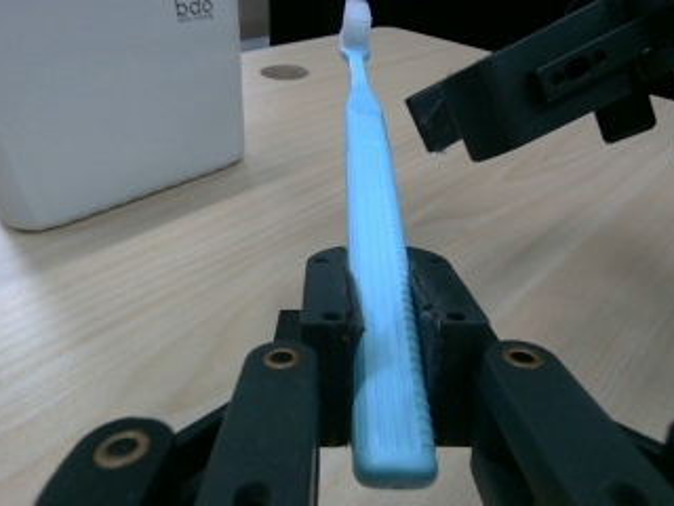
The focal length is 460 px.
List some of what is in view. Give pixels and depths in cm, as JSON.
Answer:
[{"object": "toothbrush", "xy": [375, 211], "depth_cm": 10.8}, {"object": "container", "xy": [83, 95], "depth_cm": 21.0}]

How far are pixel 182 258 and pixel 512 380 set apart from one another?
0.620 ft

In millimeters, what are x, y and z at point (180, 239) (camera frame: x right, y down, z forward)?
(-80, -7, 234)

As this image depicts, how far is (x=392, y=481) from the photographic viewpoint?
0.226 feet

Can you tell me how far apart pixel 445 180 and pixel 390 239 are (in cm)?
21.1

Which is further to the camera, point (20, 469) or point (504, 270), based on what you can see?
point (504, 270)

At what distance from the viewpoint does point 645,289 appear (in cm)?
22.2

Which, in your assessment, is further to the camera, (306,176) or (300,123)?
(300,123)

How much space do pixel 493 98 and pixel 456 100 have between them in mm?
10

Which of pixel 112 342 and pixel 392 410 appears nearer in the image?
pixel 392 410

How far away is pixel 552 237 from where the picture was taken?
25.4cm

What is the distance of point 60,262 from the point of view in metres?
0.216

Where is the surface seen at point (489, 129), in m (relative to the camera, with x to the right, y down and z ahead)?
(0.039, -0.032, 0.118)

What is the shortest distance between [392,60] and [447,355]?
1.625 feet

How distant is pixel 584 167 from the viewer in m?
0.322

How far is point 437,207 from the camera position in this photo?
27.1 centimetres

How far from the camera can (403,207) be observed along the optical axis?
10.59 inches

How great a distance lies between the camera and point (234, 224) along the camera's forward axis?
248 millimetres
